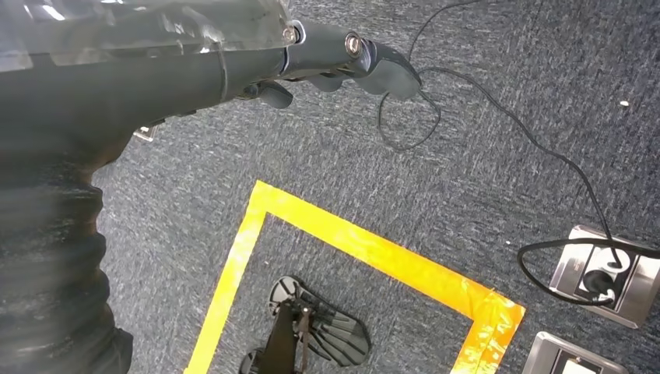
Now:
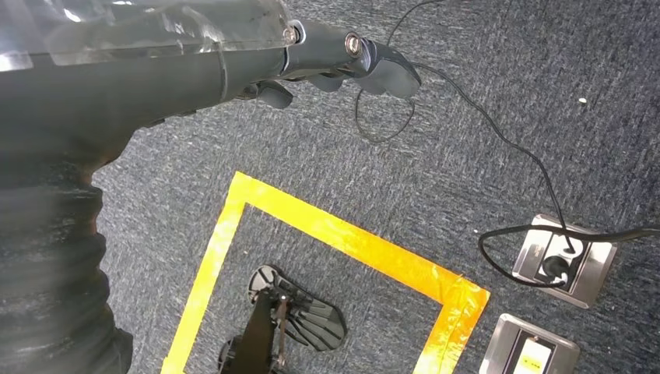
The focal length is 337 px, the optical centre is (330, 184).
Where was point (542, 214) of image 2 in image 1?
[581, 225]
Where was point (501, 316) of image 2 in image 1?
[538, 334]
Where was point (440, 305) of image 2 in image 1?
[471, 321]
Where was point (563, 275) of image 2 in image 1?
[610, 292]
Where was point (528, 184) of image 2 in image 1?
[564, 193]
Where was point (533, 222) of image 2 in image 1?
[572, 234]
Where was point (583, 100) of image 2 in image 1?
[625, 103]
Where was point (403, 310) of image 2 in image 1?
[431, 325]
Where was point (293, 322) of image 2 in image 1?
[315, 336]
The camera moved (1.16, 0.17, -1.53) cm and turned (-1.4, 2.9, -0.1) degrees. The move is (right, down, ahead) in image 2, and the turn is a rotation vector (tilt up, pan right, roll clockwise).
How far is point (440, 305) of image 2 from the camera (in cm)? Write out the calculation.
Same point in image 1: (471, 321)
Lens distortion: small
With the camera's turn undone = (471, 321) rotated by (1.4, -2.9, 0.1) degrees = (450, 309)
Disparity in x = 450 - 440 = 10 px
Pixels from centre = 450 - 330 = 120 px
Depth = (focal length · move right - pixels from centre · move ahead) / disparity = (337 · 1.16 - 120 · (-1.53)) / 10 = (390.92 - (-183.6)) / 10 = 574.52 / 10 = 57.5 cm
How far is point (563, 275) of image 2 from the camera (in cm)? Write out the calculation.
Same point in image 1: (610, 292)
Lens distortion: small
With the camera's turn undone = (610, 292) rotated by (1.4, -2.9, 0.1) degrees = (580, 279)
Disparity in x = 580 - 563 = 17 px
Pixels from centre = 580 - 330 = 250 px
Depth = (focal length · move right - pixels from centre · move ahead) / disparity = (337 · 1.16 - 250 · (-1.53)) / 17 = (390.92 - (-382.5)) / 17 = 773.42 / 17 = 45.5 cm
